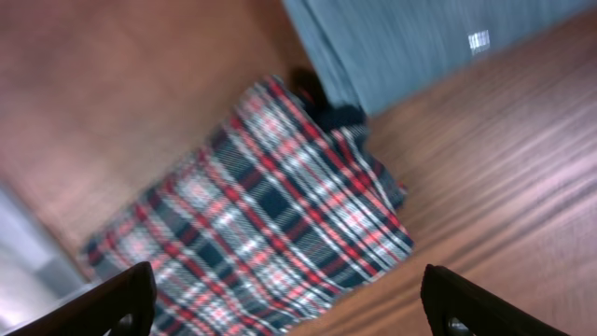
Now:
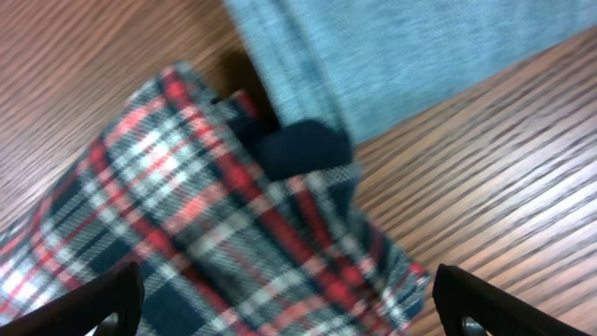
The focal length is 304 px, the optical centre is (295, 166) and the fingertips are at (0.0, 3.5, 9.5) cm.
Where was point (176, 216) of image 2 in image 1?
[280, 150]
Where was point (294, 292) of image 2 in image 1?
[336, 187]
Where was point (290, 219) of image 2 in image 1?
[335, 151]
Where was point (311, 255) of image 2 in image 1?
[346, 169]
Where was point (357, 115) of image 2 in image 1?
[366, 99]
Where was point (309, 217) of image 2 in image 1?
[344, 150]
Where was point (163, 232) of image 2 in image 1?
[272, 158]
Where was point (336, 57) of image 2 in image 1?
[355, 72]
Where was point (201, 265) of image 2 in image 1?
[291, 174]
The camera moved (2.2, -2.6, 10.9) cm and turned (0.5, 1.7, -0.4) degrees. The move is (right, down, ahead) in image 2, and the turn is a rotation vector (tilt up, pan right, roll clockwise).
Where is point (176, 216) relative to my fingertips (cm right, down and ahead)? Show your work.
In image 1: (280, 150)
Lens distortion: small
With the camera's turn undone = (280, 150) rotated by (-0.5, -1.7, 0.4) degrees = (271, 152)
Parallax in x = 271 - 176 = 95 px
Pixels from centre = 271 - 295 = -24 px
Depth = (focal length * move right - pixels from centre * move ahead) / parallax = (304 * 2.2 - (-24) * 10.9) / 95 = (668.8 - (-261.6)) / 95 = 930.4 / 95 = 9.8 cm
Right of the camera = (x - centre x) * depth / focal length = (176 - 295) * 9.8 / 304 = -3.8 cm
Down from the camera = (y - centre y) * depth / focal length = (216 - 166) * 9.8 / 304 = 1.6 cm
Offset = (right, down, depth) - fingertips = (-3.8, 1.6, 9.8) - (0.0, 3.5, 9.5) = (-3.8, -1.9, 0.3) cm
Between the fingers? maybe
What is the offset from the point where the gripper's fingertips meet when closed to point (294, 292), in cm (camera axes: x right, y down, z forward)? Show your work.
In image 1: (336, 187)
Lens distortion: small
With the camera's turn undone = (336, 187) rotated by (-0.5, -1.7, 0.4) degrees = (327, 190)
Parallax in y = 190 - 292 = -102 px
Pixels from centre = 190 - 166 = 24 px
Depth = (focal length * move down - pixels from centre * move ahead) / parallax = (304 * (-2.6) - 24 * 10.9) / (-102) = (-790.4 - 261.6) / (-102) = -1052 / (-102) = 10.3 cm
Right of the camera = (x - centre x) * depth / focal length = (294 - 295) * 10.3 / 304 = 0.0 cm
Down from the camera = (y - centre y) * depth / focal length = (292 - 166) * 10.3 / 304 = 4.3 cm
Offset = (right, down, depth) - fingertips = (0.0, 4.3, 10.3) - (0.0, 3.5, 9.5) = (0.0, 0.8, 0.8) cm
Between the fingers? maybe
